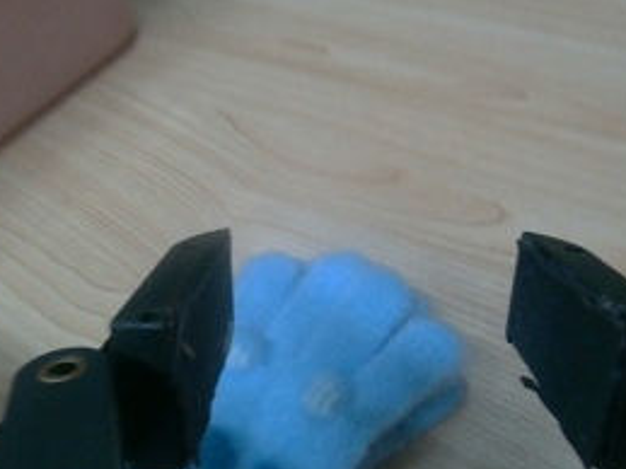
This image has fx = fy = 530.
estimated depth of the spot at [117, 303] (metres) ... 0.19
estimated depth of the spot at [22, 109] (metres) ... 0.26
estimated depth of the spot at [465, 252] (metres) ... 0.18
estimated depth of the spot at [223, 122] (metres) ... 0.24
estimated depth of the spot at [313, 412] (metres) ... 0.14
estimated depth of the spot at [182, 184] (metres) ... 0.22
